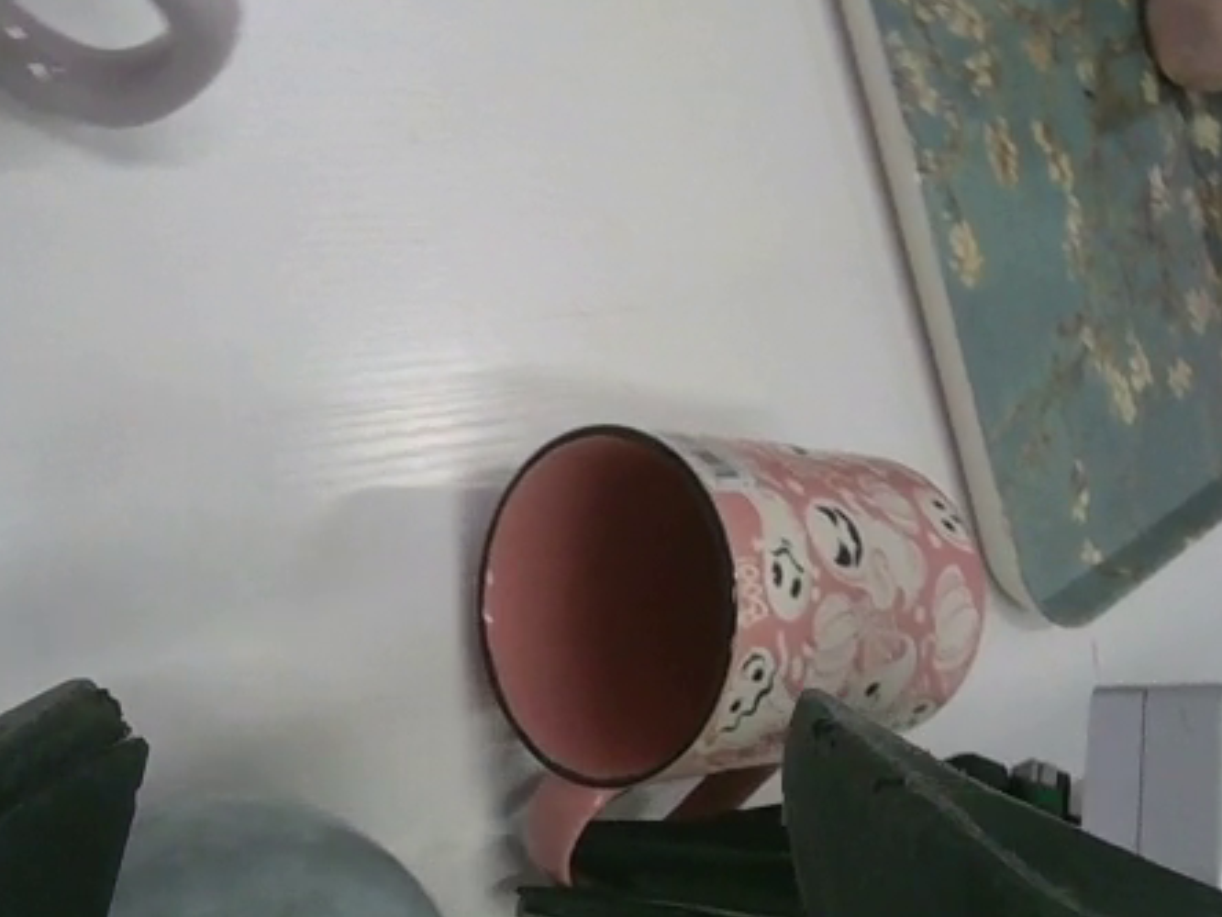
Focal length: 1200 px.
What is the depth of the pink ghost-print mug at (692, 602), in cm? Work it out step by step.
Real span ≈ 13.4 cm
Edges: (492, 691), (940, 492)
Span in pixels = √((940 − 492)² + (691 − 492)²) = 490 px
Distance from the camera = focal length × real span ÷ span in pixels = 1200 × 13.4 ÷ 490 = 32.8 cm
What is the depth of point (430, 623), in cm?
32.3
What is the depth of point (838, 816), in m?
0.12
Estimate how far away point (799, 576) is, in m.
0.28
